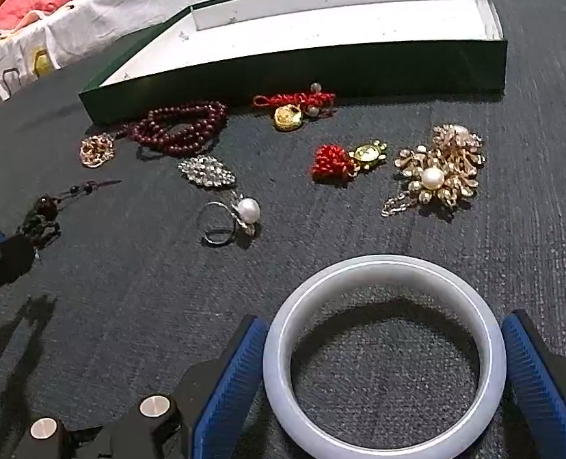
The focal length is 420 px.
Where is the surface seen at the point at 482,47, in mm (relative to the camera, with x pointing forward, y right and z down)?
(197, 106, -102)

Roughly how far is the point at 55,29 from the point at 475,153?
3.326ft

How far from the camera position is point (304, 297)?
0.420 feet

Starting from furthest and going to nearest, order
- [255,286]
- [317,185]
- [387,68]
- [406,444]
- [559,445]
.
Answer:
[387,68], [317,185], [255,286], [406,444], [559,445]

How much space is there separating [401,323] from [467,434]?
0.169ft

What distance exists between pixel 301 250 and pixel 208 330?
0.166ft

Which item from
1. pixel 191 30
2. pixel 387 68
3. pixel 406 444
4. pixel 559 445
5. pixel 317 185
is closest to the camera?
pixel 559 445

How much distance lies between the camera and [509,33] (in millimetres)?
276

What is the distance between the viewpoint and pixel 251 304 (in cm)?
16.1

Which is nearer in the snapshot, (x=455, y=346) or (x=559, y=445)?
(x=559, y=445)

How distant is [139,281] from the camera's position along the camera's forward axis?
0.620ft

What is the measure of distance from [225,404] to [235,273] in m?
0.09

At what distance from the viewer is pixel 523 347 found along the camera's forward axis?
8.7 cm

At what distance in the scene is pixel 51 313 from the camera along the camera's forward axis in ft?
0.63

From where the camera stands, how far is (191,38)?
44.7 centimetres

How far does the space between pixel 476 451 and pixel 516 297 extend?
57 millimetres

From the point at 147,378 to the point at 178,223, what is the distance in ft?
0.27

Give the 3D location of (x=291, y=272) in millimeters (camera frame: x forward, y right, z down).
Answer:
(167, 3, 17)

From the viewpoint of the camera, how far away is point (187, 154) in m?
0.26

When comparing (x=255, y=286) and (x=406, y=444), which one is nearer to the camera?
(x=406, y=444)

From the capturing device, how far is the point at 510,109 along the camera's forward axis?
0.659ft

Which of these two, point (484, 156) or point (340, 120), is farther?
point (340, 120)

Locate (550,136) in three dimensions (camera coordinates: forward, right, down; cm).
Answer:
(17.7, 13.4, -4.8)
